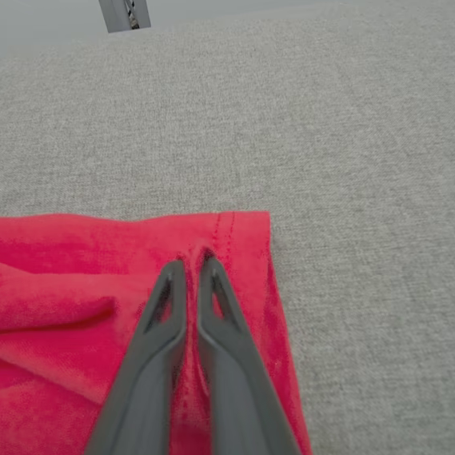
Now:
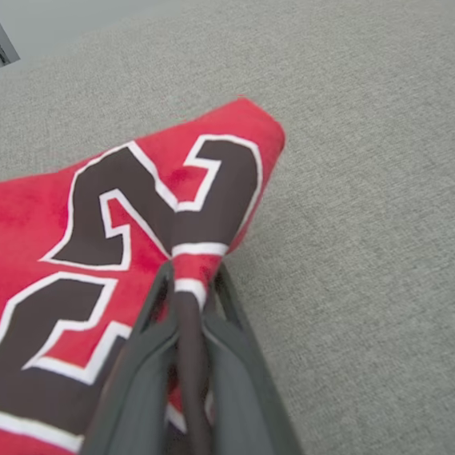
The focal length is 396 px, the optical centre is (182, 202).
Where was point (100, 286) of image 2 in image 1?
out of view
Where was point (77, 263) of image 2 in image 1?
out of view
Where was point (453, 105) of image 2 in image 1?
out of view
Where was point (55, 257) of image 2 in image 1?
out of view
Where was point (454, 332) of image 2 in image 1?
out of view
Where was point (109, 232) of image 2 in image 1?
out of view
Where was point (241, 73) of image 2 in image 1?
out of view
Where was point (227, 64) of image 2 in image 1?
out of view
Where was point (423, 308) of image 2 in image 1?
out of view
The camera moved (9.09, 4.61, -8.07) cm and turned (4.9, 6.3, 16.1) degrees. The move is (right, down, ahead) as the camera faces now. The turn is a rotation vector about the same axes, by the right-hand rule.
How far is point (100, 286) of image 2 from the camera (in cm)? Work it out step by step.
Match in image 1: out of view, so can't triangulate
Depth by eye ~ 10.9 cm
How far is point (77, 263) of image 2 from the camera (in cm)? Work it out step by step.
Match in image 1: out of view, so can't triangulate
Depth by eye ~ 11.5 cm
